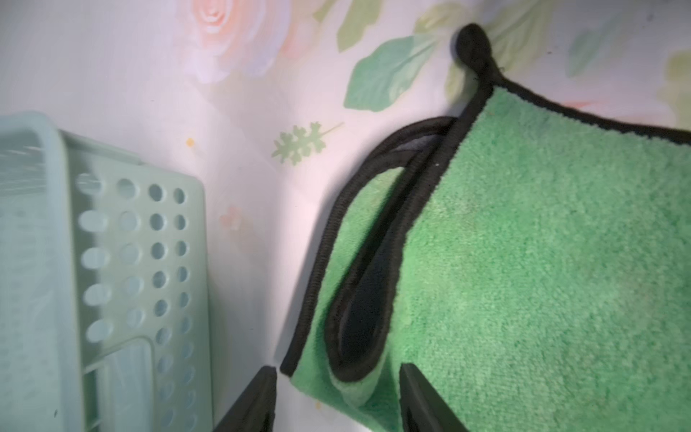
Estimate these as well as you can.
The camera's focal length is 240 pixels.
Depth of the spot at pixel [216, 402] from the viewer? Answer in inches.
That's 6.7 in.

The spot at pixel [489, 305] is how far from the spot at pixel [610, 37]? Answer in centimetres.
~12.4 cm

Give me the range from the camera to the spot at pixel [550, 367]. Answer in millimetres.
103 mm or so.

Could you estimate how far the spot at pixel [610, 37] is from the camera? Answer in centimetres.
Estimated at 10.8 cm.

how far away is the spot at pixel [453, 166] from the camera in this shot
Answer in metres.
It's about 0.116 m away.

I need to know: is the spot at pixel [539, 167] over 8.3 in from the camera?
No.

